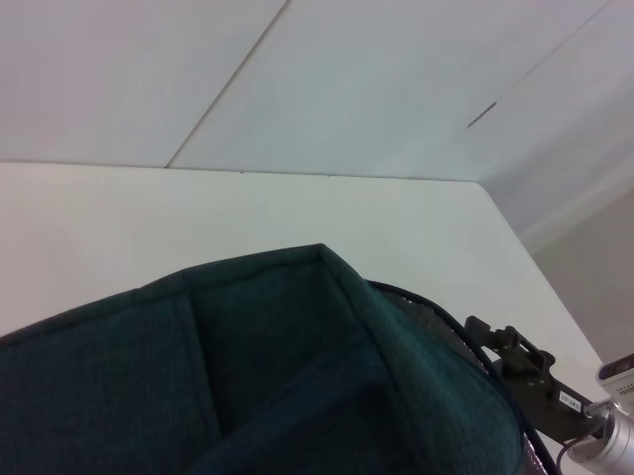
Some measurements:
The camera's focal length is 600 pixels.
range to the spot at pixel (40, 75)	36 centimeters
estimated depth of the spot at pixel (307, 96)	51 centimeters
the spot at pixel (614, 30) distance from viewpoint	66 centimeters
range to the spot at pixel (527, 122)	80 centimeters
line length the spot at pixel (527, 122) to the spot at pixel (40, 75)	63 centimeters
